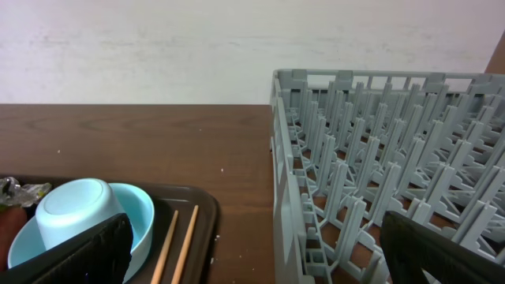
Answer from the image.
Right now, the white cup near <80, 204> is 184 mm from the gripper tips.
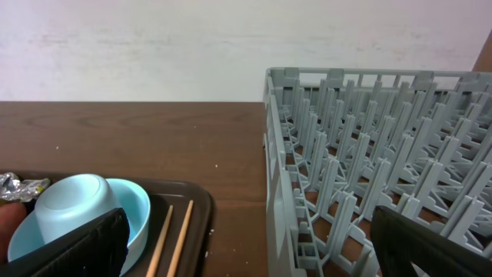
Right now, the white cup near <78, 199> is 184 mm from the gripper tips.
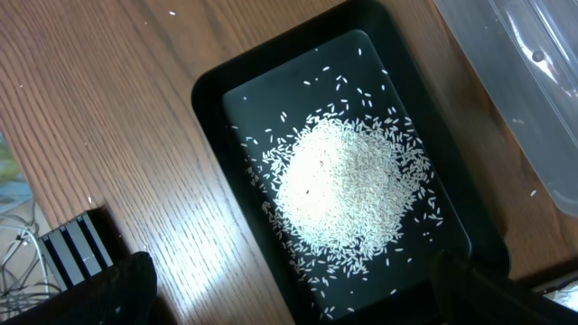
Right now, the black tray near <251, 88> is 223 mm from the gripper tips.
